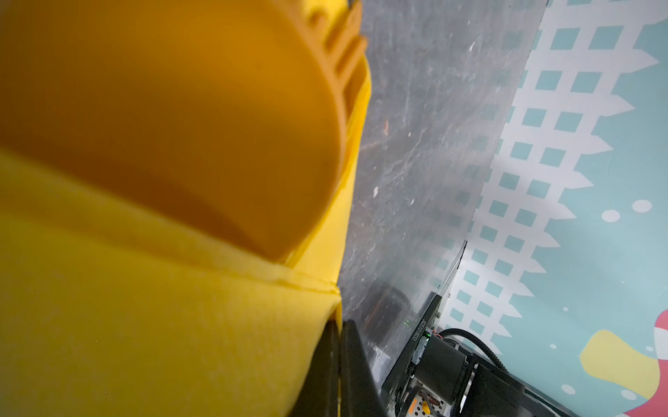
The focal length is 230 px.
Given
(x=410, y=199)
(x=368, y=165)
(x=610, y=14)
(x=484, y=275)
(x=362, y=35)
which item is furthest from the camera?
(x=484, y=275)

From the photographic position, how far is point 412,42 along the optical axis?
86 millimetres

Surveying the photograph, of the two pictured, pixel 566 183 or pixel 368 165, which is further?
pixel 566 183

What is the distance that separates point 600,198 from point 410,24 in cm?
55.2

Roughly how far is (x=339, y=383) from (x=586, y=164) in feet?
1.868

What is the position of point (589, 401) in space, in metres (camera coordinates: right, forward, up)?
(0.525, 0.487, -0.393)

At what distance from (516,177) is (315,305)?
557 mm

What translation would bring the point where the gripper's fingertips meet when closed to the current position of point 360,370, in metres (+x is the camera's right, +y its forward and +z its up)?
(0.007, -0.027, 0.005)

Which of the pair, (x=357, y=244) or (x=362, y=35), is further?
(x=357, y=244)

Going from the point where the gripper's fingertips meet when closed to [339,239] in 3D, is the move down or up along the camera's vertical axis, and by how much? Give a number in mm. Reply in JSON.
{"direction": "up", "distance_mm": 38}

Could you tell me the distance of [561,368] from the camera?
504 mm

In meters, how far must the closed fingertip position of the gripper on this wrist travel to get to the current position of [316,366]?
0.027

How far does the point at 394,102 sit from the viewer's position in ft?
0.292

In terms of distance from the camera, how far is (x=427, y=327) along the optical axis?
1.147ft

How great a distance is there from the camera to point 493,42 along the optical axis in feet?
0.584

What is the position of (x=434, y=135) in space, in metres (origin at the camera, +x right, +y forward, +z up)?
(0.056, 0.137, 0.036)

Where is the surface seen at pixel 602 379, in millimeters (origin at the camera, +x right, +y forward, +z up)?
(527, 466, -335)

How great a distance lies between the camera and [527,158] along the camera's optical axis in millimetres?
464

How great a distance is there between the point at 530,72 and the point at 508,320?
1.651ft

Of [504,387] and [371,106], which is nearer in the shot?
[371,106]

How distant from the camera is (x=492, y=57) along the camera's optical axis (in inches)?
7.54

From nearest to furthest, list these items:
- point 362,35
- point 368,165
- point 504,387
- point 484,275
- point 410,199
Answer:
1. point 362,35
2. point 368,165
3. point 410,199
4. point 504,387
5. point 484,275

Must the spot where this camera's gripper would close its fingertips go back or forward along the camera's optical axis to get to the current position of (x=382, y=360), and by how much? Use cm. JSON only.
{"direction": "forward", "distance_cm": 13.0}

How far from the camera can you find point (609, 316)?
0.437 m

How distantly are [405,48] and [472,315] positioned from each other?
2.262 ft

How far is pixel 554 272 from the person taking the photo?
47.4 cm

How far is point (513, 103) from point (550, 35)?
0.356 feet
